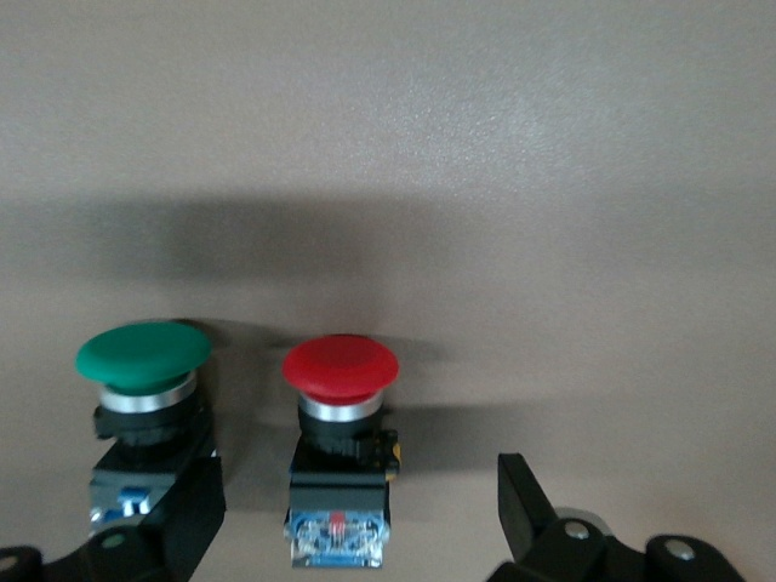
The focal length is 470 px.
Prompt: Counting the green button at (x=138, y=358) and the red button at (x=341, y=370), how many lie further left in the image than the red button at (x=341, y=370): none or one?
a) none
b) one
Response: b) one

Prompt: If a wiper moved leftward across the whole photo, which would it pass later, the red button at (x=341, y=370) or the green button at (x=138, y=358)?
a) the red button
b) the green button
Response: b) the green button

